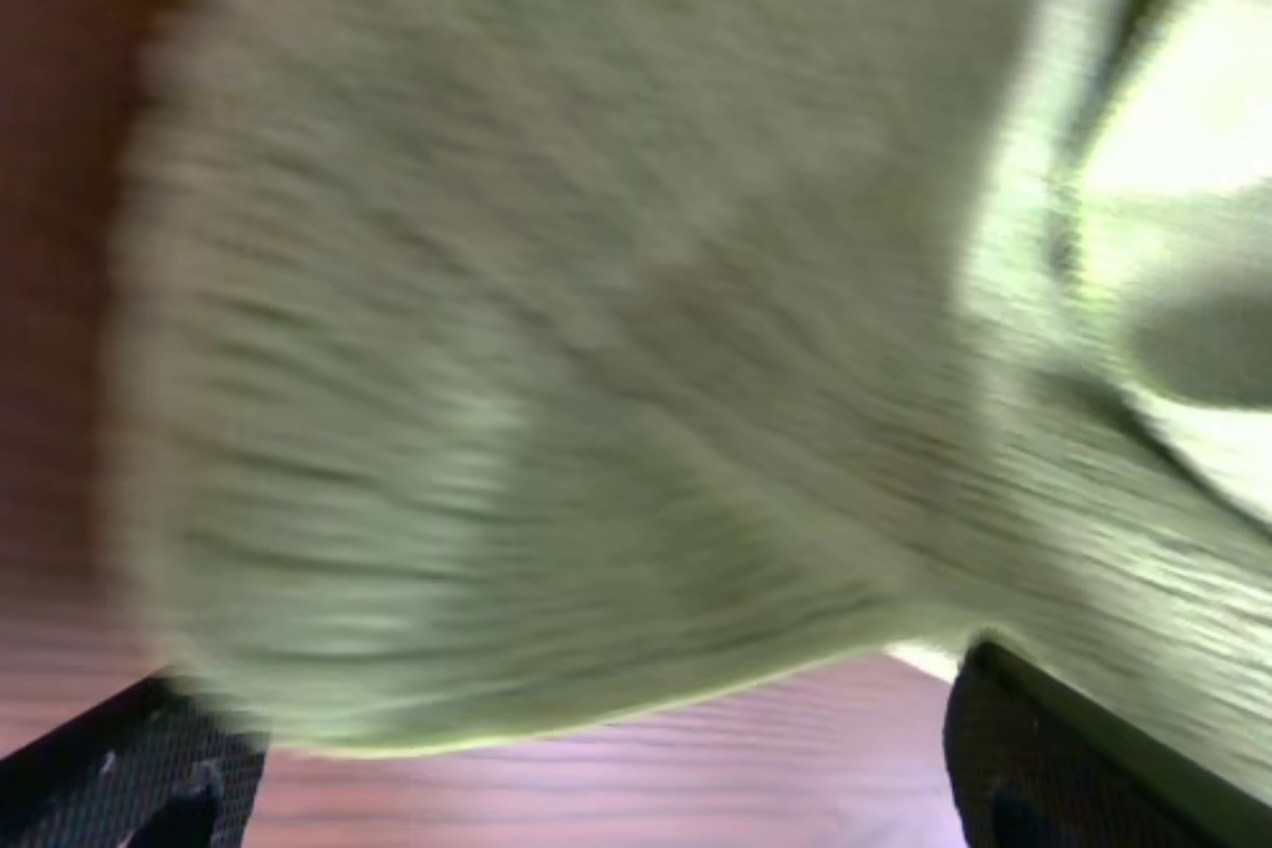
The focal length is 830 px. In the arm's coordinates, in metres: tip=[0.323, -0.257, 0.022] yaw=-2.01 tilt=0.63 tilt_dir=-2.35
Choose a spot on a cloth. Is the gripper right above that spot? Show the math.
Cloth: pixel (681, 374)
Spot straight below the gripper: (496, 557)
Gap right in the picture ≈ 0.033 m
Gap up in the picture ≈ 0.015 m
Picture right, in the arm's axes = (cos(yaw), sin(yaw)) = (cos(-2.01), sin(-2.01)) = (-0.425, -0.905)
Picture up, in the arm's axes = (-sin(yaw), cos(yaw)) = (0.905, -0.425)
Move = gap right × picture right + gap up × picture up = 0.033 × (-0.425, -0.905) + 0.015 × (0.905, -0.425) = (0.000, -0.036) m
New position = tip + move = (0.323, -0.257) + (0.000, -0.036) = (0.323, -0.293) m
Length of the move = √(0.000² + (-0.036)²) = 0.036 m
Lined up (within 0.02 m)? 0.036 ≥ 0.02, so no
